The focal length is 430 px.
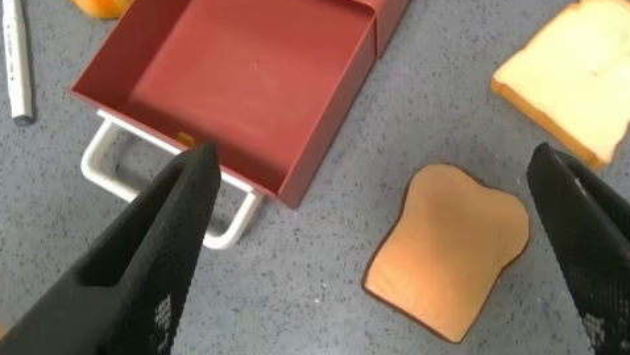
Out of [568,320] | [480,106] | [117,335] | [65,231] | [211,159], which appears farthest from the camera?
[65,231]

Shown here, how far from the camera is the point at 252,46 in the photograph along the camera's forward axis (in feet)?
1.308

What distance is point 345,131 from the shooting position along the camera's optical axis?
0.369 m

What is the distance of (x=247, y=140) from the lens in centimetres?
37.7

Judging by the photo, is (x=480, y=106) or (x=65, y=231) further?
(x=65, y=231)

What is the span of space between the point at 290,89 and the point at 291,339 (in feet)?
0.686

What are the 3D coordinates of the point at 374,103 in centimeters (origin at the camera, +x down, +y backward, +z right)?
(-6.4, -37.1, 5.3)

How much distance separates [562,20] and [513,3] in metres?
0.051

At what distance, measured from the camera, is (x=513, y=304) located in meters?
0.310

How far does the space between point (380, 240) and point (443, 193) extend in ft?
0.205

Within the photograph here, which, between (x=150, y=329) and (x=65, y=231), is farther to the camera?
(x=65, y=231)

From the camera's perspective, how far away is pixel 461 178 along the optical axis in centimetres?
31.9

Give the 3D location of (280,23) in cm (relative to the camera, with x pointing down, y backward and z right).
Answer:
(-14.3, -39.9, -3.2)

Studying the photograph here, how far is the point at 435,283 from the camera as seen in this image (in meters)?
0.303

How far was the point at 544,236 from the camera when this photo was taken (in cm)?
31.8

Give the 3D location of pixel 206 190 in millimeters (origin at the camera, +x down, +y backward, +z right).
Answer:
(4, -118, -29)

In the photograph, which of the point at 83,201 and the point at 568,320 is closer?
the point at 568,320

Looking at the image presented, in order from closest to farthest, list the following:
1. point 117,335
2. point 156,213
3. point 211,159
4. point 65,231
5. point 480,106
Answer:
point 117,335 → point 156,213 → point 211,159 → point 480,106 → point 65,231

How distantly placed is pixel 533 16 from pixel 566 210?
337 millimetres

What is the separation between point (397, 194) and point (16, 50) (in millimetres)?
392

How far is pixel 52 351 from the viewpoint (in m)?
0.066

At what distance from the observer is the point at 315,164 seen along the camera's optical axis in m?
0.347
